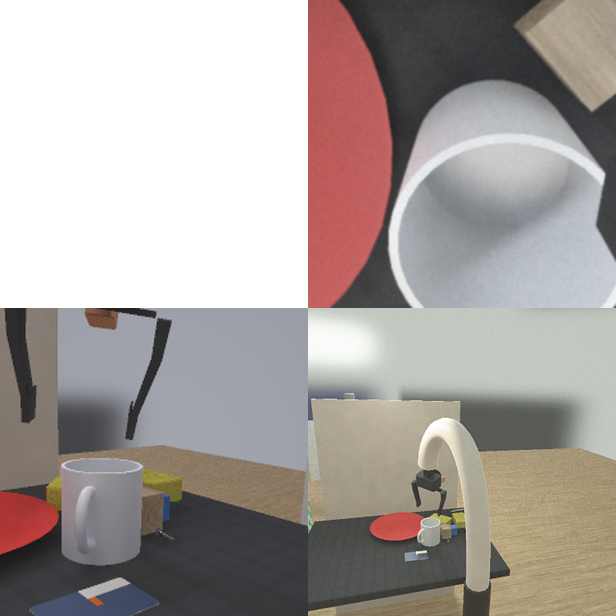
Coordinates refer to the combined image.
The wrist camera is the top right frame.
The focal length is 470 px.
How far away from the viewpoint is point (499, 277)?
8.55 inches

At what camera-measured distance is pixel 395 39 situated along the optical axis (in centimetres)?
22.9

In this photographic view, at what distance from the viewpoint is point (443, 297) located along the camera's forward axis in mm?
191

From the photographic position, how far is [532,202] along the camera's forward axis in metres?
0.25

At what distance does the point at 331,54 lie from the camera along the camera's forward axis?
0.22 metres

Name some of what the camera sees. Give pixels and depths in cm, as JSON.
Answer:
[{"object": "mug", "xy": [502, 226], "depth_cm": 25.8}, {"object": "block", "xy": [593, 35], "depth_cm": 18.4}]

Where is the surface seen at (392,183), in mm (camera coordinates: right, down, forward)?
(-37, 15, 255)

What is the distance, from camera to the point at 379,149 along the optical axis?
22.8cm

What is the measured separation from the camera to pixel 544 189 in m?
0.25

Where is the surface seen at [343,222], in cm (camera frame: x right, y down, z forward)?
(-6.1, 3.5, 24.6)

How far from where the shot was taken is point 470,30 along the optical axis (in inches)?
8.95
